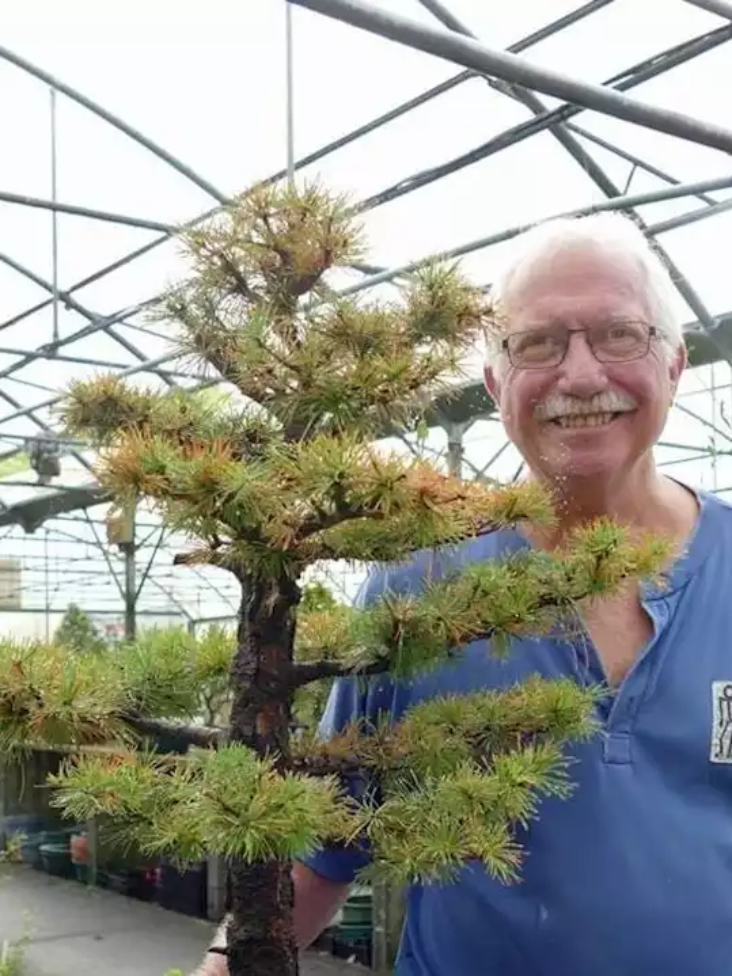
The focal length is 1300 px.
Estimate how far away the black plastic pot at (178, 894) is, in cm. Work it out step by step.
Edge pixels: (200, 864), (200, 917)
True size: about 25.6 cm
Size in the image = 917 - 864 = 53 px
Distance from the camera = focal length * true size / size in the image = 1300 * 25.6 / 53 = 627.9 cm
